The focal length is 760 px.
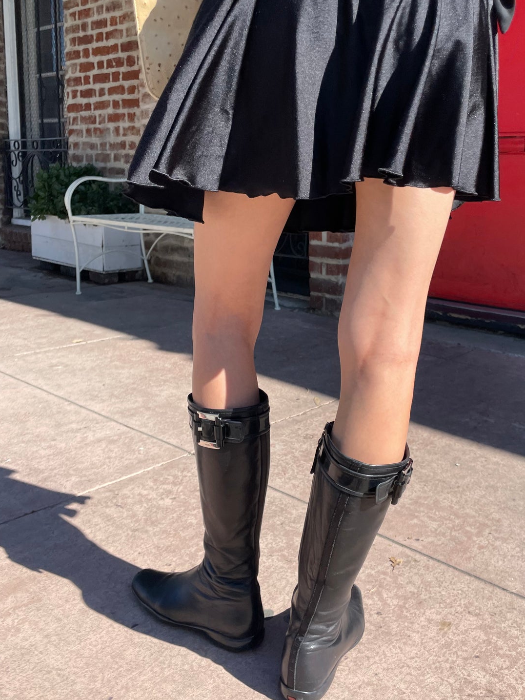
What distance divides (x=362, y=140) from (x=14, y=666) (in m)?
1.14

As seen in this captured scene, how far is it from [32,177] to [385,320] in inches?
254

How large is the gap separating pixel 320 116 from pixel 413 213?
0.20 m

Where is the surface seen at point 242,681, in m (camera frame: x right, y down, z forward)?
(-0.04, 0.60, 1.40)

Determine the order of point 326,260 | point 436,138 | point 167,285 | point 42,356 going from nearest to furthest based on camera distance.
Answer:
point 436,138
point 42,356
point 326,260
point 167,285

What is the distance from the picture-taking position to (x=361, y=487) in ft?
3.98

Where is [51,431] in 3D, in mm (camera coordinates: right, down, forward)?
(-711, 274, 2594)

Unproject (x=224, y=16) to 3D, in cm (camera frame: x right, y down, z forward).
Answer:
(-6, -50, 110)

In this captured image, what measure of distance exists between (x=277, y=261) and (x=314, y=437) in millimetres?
2703

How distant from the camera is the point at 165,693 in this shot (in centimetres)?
137

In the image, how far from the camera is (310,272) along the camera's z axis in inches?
173

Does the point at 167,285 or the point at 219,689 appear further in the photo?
the point at 167,285

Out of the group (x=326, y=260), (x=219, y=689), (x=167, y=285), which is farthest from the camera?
(x=167, y=285)

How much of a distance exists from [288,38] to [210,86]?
0.45ft

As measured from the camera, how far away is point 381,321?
115 cm

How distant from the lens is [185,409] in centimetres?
273

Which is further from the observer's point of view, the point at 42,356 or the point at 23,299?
the point at 23,299

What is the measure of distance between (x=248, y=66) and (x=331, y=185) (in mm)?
219

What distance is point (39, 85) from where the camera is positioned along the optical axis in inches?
269

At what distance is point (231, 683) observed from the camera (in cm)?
140

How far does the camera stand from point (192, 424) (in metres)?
1.39

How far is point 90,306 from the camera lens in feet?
15.2

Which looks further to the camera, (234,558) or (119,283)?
(119,283)
